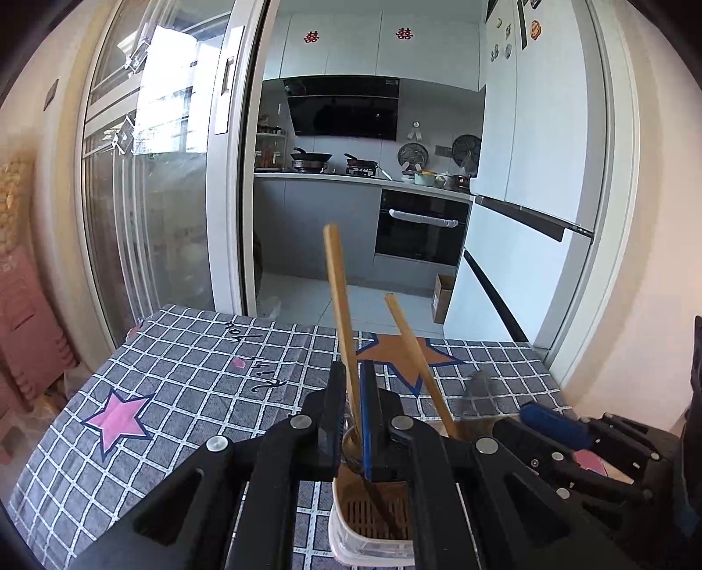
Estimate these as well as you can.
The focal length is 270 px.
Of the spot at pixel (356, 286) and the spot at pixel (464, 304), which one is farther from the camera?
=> The spot at pixel (356, 286)
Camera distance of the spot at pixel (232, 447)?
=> 0.07 metres
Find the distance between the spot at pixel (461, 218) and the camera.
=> 1.66 metres
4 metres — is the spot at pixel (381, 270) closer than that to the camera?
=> Yes
